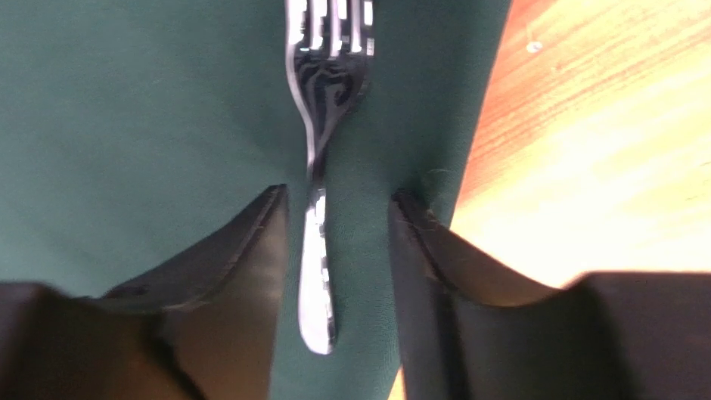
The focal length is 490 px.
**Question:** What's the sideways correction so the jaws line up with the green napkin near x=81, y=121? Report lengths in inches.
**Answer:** left: 3.6

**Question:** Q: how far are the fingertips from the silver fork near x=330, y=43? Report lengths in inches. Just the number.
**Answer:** 1.9

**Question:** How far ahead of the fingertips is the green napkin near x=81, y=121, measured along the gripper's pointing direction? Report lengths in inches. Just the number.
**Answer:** 1.3

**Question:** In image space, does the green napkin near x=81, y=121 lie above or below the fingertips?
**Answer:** above

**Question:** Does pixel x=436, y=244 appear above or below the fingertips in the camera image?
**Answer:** below

